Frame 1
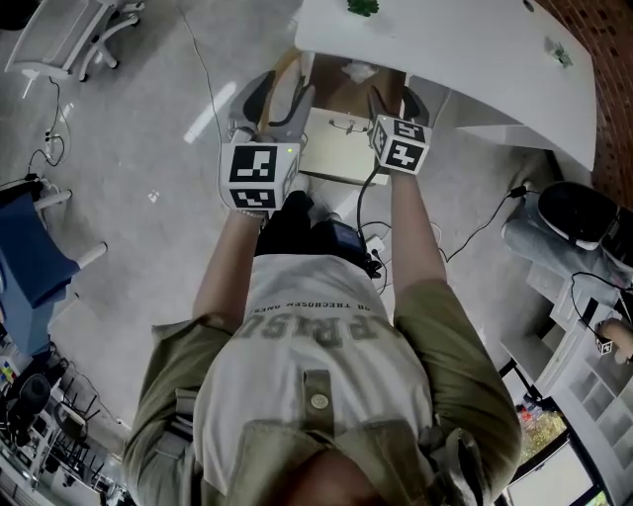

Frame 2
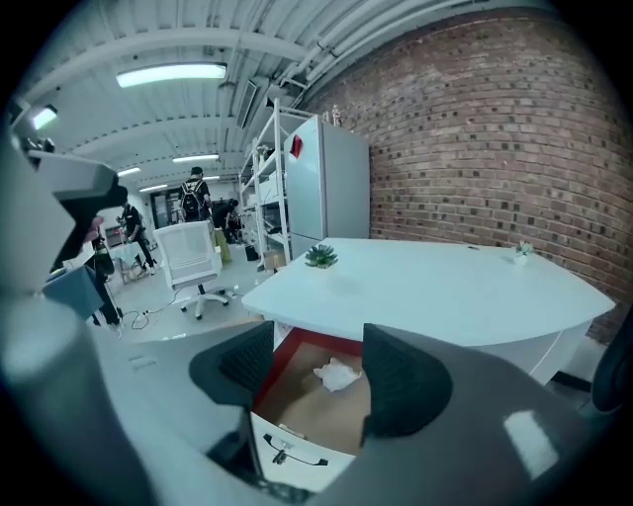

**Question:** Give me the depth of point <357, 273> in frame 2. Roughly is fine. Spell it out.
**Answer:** Thirty-five centimetres.

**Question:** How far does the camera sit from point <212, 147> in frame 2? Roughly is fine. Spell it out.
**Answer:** Two hundred ninety-one centimetres.

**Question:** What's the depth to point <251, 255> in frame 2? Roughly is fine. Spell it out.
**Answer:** Two hundred forty-five centimetres.

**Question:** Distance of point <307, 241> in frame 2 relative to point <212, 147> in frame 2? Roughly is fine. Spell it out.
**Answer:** Four hundred twenty-one centimetres.

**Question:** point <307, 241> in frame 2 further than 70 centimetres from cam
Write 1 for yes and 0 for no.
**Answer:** 1

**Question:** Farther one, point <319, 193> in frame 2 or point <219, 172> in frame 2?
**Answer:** Point <219, 172> in frame 2.

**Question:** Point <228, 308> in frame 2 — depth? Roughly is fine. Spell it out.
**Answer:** One hundred twenty-two centimetres.

